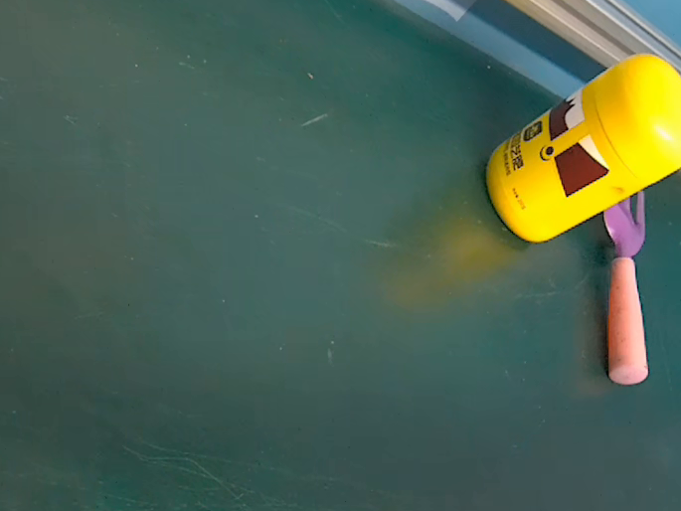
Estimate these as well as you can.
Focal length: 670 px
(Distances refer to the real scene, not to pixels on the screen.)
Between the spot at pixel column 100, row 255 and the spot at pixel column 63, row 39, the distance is 93 mm.
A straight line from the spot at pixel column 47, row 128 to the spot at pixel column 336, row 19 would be 213 mm long.
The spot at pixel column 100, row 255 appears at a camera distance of 259 mm.
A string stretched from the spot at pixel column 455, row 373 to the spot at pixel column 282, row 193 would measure 135 mm.
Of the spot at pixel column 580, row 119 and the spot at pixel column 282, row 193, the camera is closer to the spot at pixel column 282, row 193.
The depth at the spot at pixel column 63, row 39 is 285 mm.
